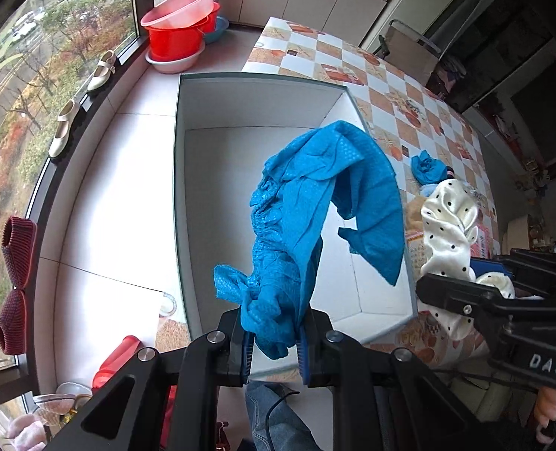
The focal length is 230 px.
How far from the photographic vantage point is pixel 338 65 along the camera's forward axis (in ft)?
1.352

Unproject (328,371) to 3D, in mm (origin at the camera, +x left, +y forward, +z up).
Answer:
(-17, 63, -48)

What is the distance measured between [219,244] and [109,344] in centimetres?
75.6

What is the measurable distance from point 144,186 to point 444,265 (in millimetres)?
923

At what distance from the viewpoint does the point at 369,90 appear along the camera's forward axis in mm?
415

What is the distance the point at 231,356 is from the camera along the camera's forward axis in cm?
6.8

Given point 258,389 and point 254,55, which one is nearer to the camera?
point 254,55

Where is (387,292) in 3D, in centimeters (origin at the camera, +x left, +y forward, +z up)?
(-11.4, 21.1, -6.8)

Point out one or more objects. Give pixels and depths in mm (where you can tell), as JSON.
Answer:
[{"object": "white box", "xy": [212, 205], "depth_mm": 258}, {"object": "blue cloth", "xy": [317, 212]}]

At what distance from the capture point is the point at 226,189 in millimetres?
268

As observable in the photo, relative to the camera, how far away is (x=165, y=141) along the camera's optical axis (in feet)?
2.780

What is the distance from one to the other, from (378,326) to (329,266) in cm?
10.2

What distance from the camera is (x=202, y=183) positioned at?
0.856ft

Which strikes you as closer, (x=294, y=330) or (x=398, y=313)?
(x=294, y=330)

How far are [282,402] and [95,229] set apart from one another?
2.864ft

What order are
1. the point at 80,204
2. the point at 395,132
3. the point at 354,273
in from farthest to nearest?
1. the point at 80,204
2. the point at 395,132
3. the point at 354,273

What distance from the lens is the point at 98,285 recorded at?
627 mm

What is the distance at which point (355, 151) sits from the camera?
0.074 metres
